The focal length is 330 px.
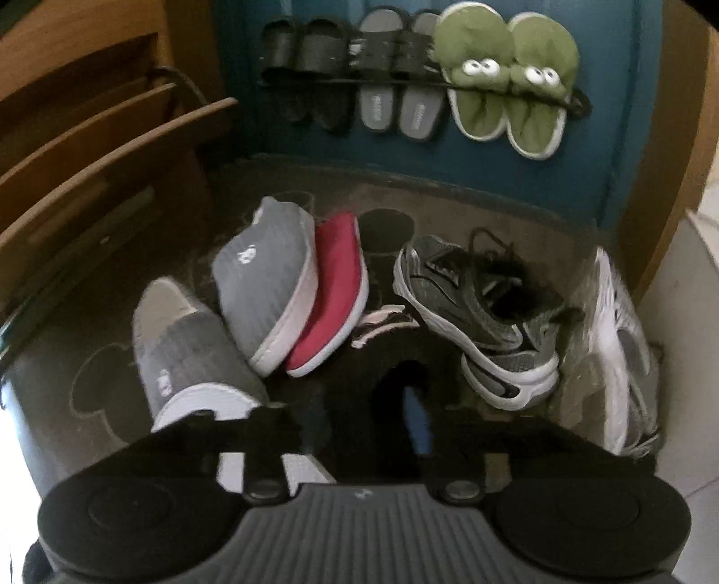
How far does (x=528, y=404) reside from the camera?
0.271 meters

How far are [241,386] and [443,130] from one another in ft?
1.842

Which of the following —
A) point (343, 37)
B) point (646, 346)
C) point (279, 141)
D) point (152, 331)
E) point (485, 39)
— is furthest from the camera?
point (279, 141)

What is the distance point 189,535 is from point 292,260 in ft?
0.944

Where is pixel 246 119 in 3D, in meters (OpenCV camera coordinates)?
(-0.300, -0.493, 0.724)

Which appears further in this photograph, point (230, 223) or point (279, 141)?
point (279, 141)

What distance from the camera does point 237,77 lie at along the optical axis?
641 mm

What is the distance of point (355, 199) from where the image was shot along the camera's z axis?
0.588 metres

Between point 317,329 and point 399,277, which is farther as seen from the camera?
point 399,277

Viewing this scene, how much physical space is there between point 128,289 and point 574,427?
0.614 metres

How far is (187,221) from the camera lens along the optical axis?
58.1 centimetres

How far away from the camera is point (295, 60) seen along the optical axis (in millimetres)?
531

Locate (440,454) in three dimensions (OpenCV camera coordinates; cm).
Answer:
(1.7, 3.2, 6.9)

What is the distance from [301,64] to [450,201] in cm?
40.7

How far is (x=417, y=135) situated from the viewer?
1.885ft

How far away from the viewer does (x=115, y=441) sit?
27.4 cm

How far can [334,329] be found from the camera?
280mm

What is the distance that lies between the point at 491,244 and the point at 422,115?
0.284 m

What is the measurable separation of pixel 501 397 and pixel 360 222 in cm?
36.1

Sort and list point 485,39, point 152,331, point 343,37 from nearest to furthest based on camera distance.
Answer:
1. point 152,331
2. point 485,39
3. point 343,37

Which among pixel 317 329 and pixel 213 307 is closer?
pixel 317 329

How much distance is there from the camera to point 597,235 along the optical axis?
0.496 metres

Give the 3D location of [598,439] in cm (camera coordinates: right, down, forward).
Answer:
(17.6, 9.6, 19.2)
